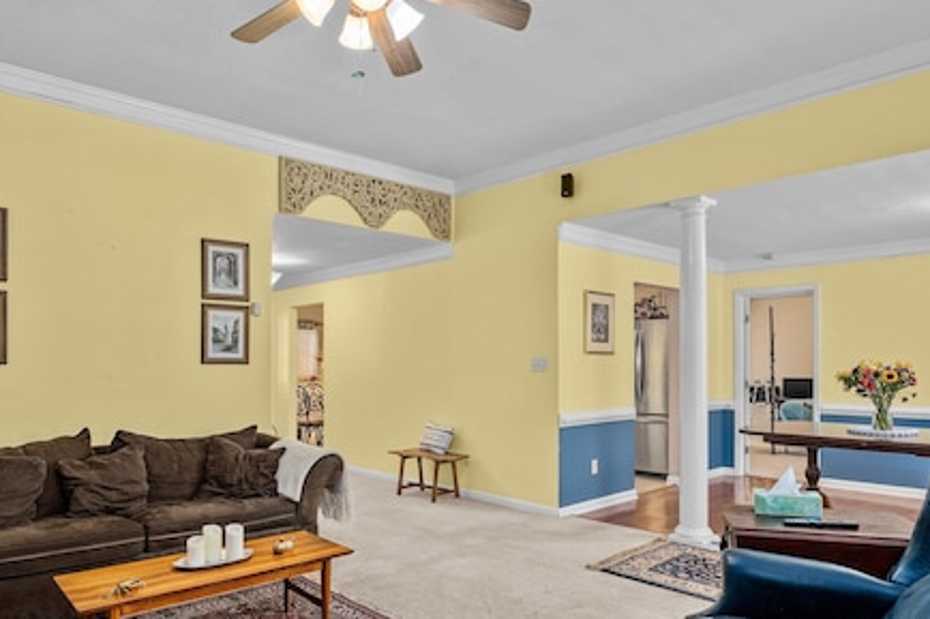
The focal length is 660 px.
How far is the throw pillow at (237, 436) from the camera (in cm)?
434.0
